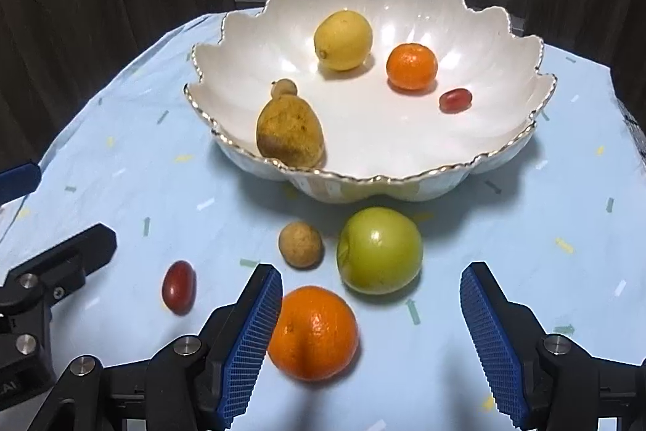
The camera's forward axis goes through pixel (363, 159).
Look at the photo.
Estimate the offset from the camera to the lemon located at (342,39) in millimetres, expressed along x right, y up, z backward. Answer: (-24, 115, -319)
